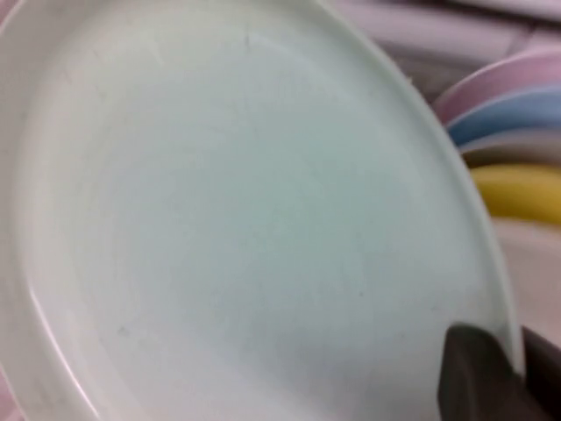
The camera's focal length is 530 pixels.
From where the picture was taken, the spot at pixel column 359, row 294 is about 5.2 in away.
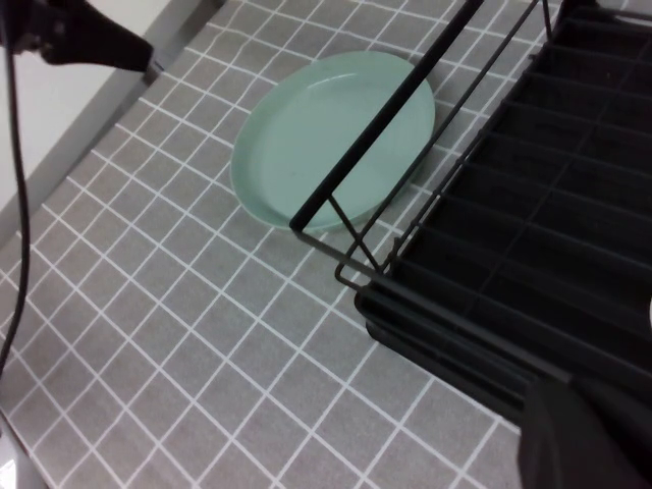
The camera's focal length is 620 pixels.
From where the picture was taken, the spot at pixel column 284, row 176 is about 20.4 in away.
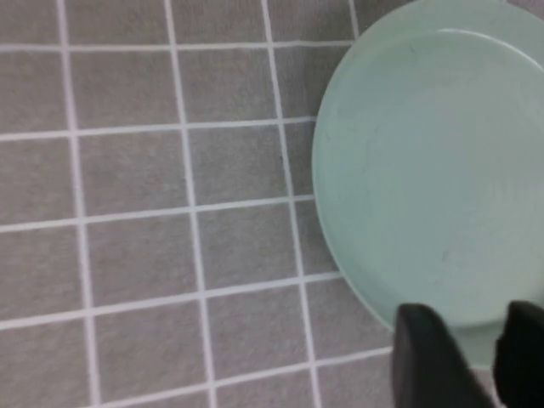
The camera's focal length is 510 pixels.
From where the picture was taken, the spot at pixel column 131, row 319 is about 8.8 in away.
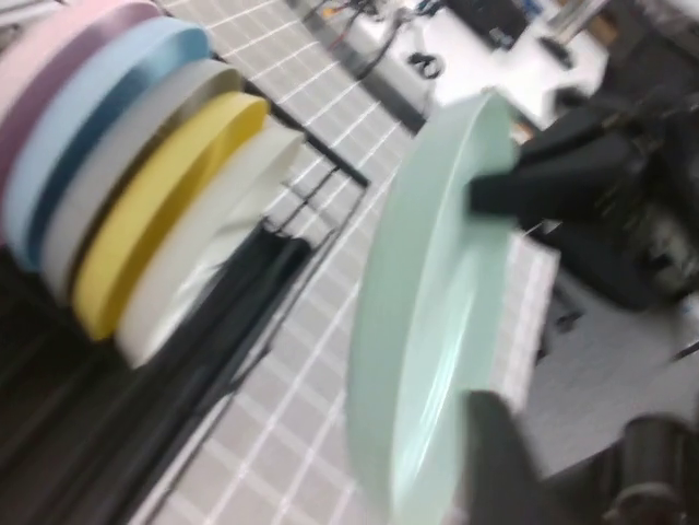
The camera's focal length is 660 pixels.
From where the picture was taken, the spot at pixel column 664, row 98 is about 11.5 in away.
